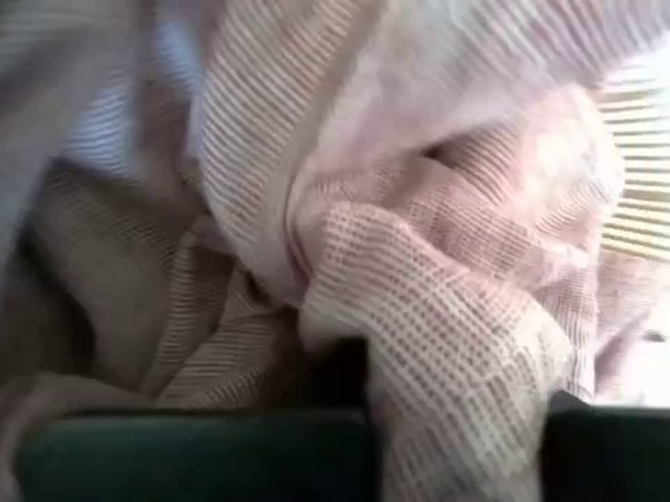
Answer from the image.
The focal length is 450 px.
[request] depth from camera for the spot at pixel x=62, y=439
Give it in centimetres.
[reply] 3.7 cm.
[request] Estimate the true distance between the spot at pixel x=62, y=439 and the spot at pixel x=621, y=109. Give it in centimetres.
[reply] 14.9 cm.
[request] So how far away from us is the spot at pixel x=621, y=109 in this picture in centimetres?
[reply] 12.6 cm.
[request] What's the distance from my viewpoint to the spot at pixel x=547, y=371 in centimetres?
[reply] 6.2 cm.
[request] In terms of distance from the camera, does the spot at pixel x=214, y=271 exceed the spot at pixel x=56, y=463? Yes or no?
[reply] Yes.
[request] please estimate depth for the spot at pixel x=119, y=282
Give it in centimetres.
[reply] 10.7 cm.
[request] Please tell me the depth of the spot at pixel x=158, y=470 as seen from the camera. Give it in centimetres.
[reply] 3.7 cm.
